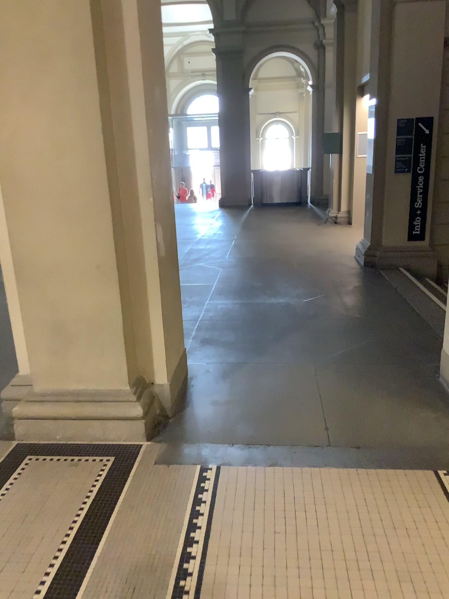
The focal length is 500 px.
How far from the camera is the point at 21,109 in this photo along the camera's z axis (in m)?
2.37

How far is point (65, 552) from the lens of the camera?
1.97 m

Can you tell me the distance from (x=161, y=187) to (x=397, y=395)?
6.40ft

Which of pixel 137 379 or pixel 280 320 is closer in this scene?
pixel 137 379

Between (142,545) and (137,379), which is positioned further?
(137,379)

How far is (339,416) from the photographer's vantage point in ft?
9.55

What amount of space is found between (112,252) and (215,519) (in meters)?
1.40

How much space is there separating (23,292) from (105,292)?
45cm

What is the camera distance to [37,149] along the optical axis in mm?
2418

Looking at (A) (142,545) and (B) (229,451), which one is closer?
(A) (142,545)

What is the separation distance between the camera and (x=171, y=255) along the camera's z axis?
3.05 metres

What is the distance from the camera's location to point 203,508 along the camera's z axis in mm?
2188

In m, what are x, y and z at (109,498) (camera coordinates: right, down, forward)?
(-0.52, 0.94, 2.27)

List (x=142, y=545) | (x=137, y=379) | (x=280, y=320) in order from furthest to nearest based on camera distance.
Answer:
1. (x=280, y=320)
2. (x=137, y=379)
3. (x=142, y=545)

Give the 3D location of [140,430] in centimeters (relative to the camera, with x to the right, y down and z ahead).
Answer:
(-45, 75, 270)

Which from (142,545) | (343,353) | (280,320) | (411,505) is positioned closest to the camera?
(142,545)

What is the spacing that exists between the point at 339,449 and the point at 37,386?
1.69 meters

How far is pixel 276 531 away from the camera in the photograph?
204 cm

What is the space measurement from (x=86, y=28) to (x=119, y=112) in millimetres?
396

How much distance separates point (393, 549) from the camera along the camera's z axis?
75.5 inches

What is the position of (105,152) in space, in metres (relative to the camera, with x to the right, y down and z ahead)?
(-0.61, -0.72, 2.55)

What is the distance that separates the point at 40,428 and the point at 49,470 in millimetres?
343

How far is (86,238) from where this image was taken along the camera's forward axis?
2.51m
